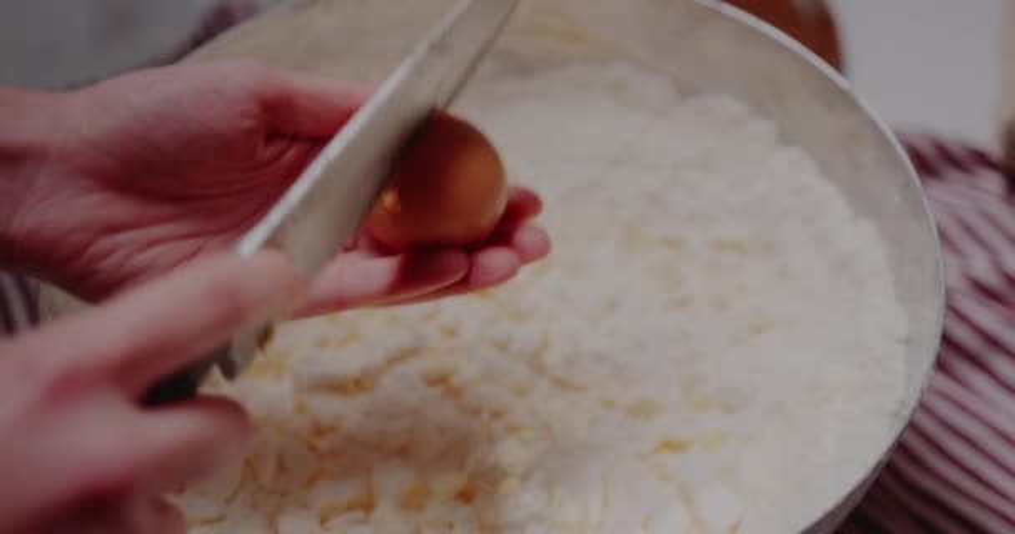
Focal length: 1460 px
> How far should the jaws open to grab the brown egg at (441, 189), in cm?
4.0
